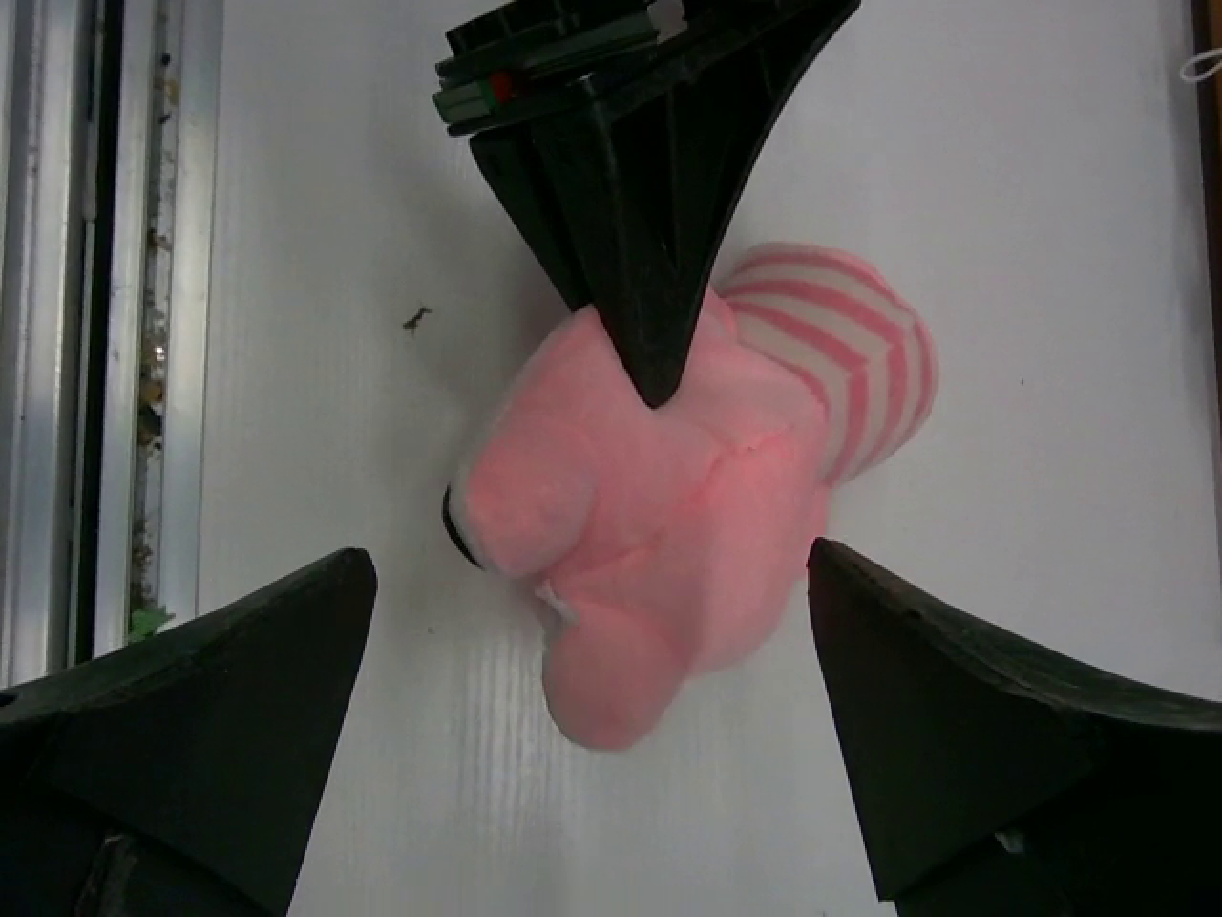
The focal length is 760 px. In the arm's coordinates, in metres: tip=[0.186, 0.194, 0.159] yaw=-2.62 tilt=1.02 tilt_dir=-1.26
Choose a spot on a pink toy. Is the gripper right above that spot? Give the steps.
Pink toy: at (663, 526)
Spot straight below the gripper: (555, 560)
Gap right in the picture ≈ 0.027 m
Gap up in the picture ≈ 0.007 m
Picture right, in the arm's axes = (cos(yaw), sin(yaw)) = (cos(-2.62), sin(-2.62)) = (-0.867, -0.498)
Picture up, in the arm's axes = (-sin(yaw), cos(yaw)) = (0.498, -0.867)
Move = gap right · picture right + gap up · picture up = 0.027 · (-0.867, -0.498) + 0.007 · (0.498, -0.867) = (-0.020, -0.020) m
New position = tip + move = (0.186, 0.194) + (-0.020, -0.020) = (0.166, 0.174) m
Distance to move = √((-0.020)² + (-0.020)²) = 0.028 m
Lined up (within 0.02 m)? 0.028 ≥ 0.02, so no
